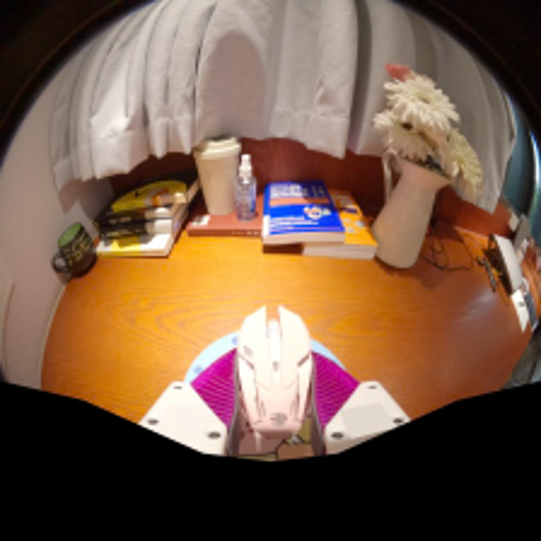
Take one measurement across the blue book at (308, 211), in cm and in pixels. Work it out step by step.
True span ~ 14.3 cm
Opposite edges: (264, 211), (336, 211)
Span in the image = 336 - 264 = 72 px
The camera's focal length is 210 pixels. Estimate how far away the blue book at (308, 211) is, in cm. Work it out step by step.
Depth = focal length * true span / span in the image = 210 * 14.3 / 72 = 41.7 cm
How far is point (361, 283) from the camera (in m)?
0.352
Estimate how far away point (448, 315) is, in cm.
30.2
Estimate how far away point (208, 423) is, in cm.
6.7
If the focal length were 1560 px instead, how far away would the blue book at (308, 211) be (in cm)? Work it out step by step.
Depth = focal length * true span / span in the image = 1560 * 14.3 / 72 = 309.8 cm
